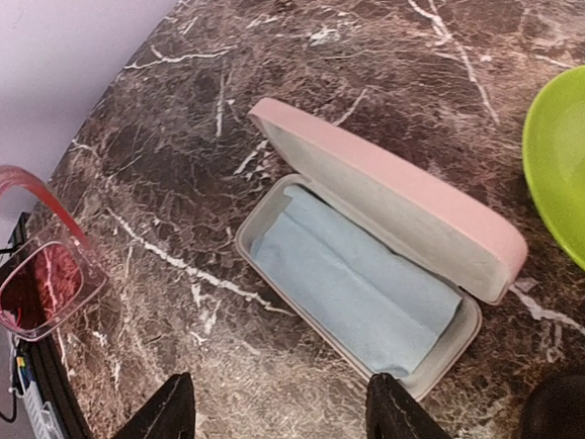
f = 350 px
- camera range to the blue cloth at [354, 291]: 203 millimeters.
- closer one (the spot at [133, 179], the spot at [329, 242]): The spot at [329, 242].
- the spot at [286, 238] depth value: 237 millimeters.
- farther from lens, the spot at [270, 348] or the spot at [440, 225]: The spot at [270, 348].
- the spot at [220, 362] depth (from camera): 231 millimeters.
